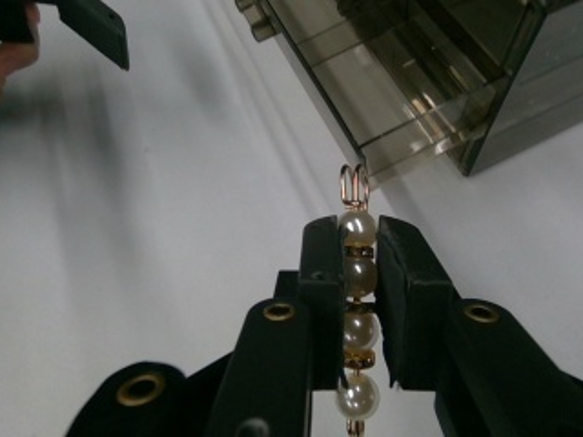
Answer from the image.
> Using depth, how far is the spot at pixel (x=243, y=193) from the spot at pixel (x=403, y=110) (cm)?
10.7 cm.
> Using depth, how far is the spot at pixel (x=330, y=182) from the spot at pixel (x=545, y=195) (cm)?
11.2 cm.
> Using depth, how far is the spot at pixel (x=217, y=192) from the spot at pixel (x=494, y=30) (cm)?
15.8 cm.
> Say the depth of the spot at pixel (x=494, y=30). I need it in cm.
14.1 cm.
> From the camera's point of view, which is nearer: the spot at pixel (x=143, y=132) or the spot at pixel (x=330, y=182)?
The spot at pixel (x=330, y=182).
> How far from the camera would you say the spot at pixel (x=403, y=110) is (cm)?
23.1 cm.
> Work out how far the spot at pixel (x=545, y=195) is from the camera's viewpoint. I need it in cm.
19.6 cm.
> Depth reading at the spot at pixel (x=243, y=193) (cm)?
22.9 cm.
